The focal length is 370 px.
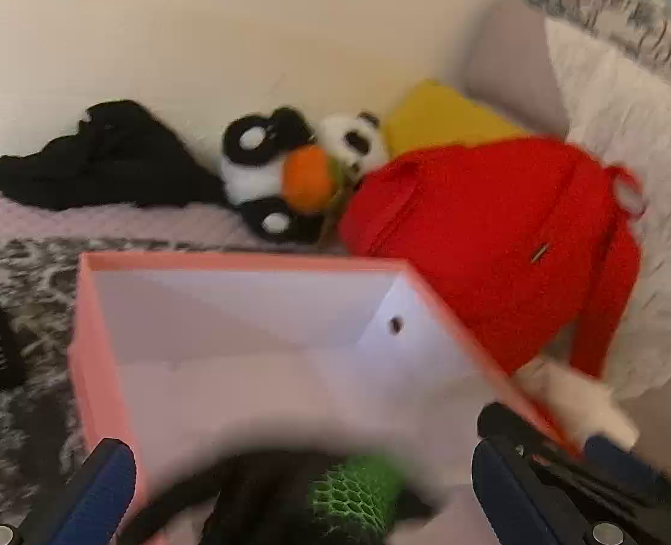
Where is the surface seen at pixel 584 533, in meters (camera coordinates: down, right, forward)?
(0.056, 0.057, 0.067)

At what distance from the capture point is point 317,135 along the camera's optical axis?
71.6 centimetres

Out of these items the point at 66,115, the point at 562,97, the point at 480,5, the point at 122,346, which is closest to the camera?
the point at 122,346

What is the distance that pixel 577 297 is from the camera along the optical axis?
21.06 inches

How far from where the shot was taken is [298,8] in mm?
616

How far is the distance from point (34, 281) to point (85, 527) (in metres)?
0.42

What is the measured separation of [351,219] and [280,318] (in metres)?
0.24

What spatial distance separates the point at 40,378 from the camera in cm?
29.4

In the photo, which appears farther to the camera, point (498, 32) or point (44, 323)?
point (498, 32)

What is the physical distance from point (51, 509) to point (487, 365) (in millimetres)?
415

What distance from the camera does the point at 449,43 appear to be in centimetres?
81.5

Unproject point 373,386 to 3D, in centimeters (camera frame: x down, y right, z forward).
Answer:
(13.6, 4.6, 48.2)

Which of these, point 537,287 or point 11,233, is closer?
point 11,233

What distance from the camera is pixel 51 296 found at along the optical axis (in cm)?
37.2

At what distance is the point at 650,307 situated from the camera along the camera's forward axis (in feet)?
1.77

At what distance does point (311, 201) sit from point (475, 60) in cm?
55.0

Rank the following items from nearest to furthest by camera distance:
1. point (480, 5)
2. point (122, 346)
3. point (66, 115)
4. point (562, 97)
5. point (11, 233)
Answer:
point (122, 346), point (11, 233), point (66, 115), point (562, 97), point (480, 5)

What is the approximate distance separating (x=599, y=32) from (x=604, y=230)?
1.555 ft

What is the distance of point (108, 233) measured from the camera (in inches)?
19.98

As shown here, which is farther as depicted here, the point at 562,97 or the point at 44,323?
the point at 562,97

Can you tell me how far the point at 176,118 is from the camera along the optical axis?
63.9 cm

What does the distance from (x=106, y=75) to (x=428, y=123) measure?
61.8 centimetres

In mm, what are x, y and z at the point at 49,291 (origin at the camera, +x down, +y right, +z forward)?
(16, -311, 376)
